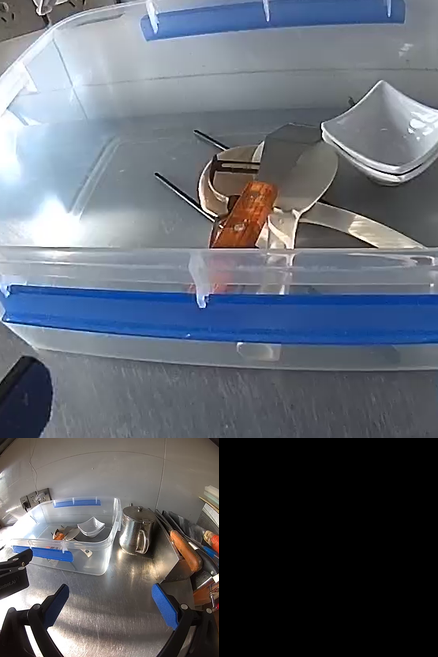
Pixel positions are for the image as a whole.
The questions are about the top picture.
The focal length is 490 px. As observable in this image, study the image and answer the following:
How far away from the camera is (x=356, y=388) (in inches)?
11.42

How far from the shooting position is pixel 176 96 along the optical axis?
1.694ft

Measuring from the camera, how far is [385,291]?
0.19 metres

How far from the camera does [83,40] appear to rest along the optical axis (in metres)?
0.47

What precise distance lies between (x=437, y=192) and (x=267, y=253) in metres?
0.26

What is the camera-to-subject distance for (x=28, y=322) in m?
0.24

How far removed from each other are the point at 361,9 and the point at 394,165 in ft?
0.50

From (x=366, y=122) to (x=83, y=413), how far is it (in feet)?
1.08

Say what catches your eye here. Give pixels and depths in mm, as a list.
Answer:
- metal spatula (310,179): 380 mm
- wooden-handled knife (243,213): 341 mm

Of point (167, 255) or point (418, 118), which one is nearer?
point (167, 255)

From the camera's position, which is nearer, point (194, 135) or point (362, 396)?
point (362, 396)

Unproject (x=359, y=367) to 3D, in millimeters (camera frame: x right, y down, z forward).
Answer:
(91, 97, 297)

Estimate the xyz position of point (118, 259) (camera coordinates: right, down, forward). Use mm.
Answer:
(-44, 17, 206)

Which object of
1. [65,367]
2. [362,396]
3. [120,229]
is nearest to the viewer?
[362,396]

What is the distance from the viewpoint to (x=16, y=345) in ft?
1.20

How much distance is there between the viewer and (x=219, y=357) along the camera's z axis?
317 millimetres

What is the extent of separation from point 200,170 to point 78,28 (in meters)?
0.19

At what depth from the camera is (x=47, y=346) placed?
351mm
